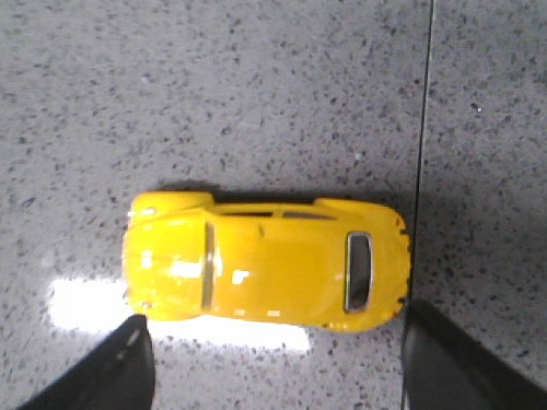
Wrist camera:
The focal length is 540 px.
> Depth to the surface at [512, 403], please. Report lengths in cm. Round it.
Approximately 8 centimeters.
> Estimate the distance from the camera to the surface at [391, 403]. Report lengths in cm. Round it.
Approximately 21 centimeters.
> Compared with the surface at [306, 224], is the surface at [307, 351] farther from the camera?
Yes.
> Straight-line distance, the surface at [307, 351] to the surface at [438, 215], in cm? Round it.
Approximately 7 centimeters.
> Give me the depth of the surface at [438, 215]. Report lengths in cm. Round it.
Approximately 21 centimeters.
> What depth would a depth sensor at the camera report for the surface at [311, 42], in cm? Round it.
Approximately 21 centimeters.
